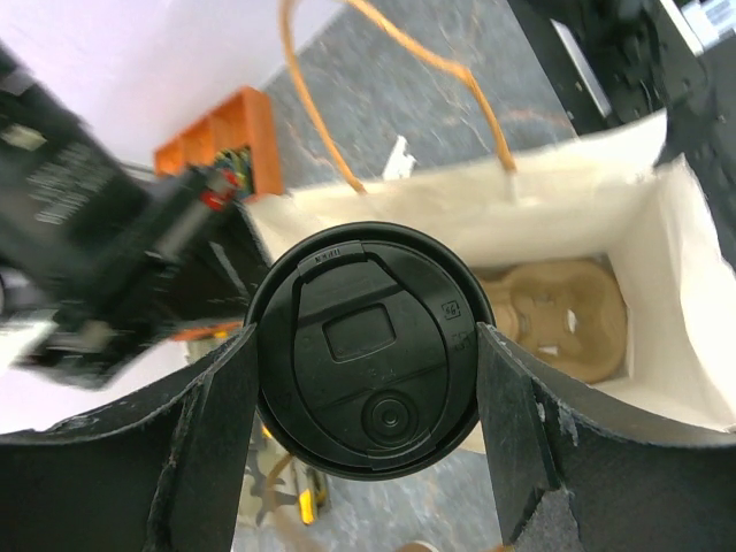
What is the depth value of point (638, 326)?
It's 35.7 centimetres away.

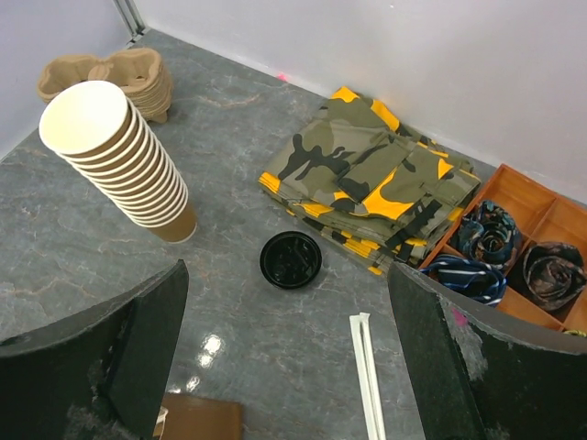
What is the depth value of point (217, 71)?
It's 74.2 centimetres away.

